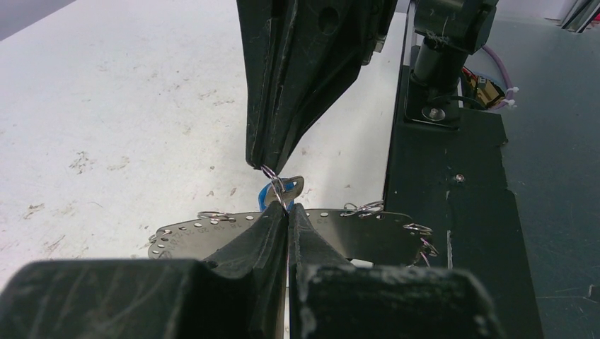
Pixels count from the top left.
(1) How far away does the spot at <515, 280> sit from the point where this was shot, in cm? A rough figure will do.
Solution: The camera is 27 cm from the spot at <515, 280>.
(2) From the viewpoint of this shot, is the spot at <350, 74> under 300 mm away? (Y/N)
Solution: Y
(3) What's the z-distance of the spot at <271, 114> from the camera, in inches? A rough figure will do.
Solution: Its depth is about 6 in.
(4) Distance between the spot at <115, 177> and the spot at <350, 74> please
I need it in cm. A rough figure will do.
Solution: 30 cm
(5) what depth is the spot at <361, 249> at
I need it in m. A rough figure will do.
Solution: Looks like 0.17 m.
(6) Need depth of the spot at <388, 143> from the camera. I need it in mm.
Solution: Somewhere near 380 mm.
